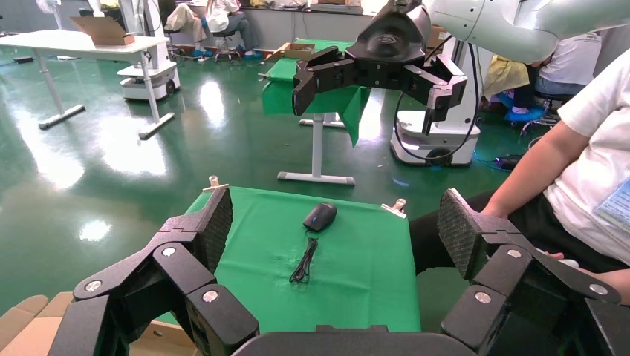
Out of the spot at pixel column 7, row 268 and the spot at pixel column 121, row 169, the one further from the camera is the spot at pixel column 121, row 169.
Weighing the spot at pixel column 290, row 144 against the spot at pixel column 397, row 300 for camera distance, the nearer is the spot at pixel column 397, row 300.
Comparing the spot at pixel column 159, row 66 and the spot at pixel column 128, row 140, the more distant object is the spot at pixel column 159, row 66.
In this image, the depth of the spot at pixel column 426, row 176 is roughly 2.29 meters.
